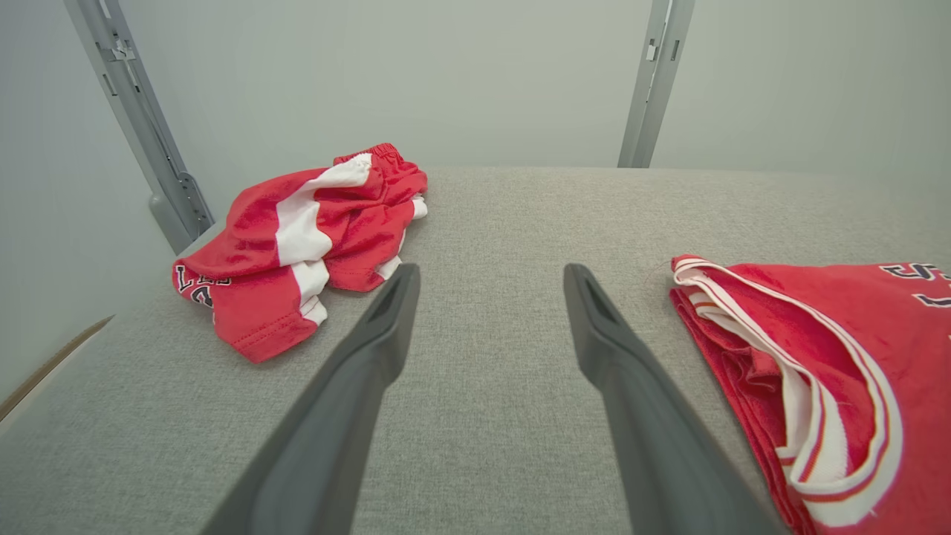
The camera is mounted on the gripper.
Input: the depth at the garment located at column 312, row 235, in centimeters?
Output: 25.9 cm
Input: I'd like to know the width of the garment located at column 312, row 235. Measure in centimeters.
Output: 9.8 cm
